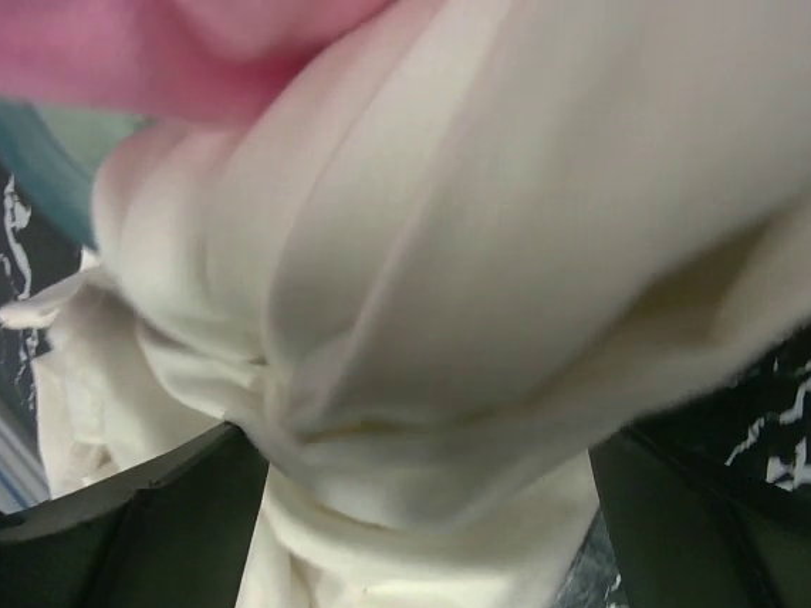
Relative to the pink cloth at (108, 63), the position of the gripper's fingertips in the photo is lower.
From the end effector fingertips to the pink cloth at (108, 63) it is 0.104 m.
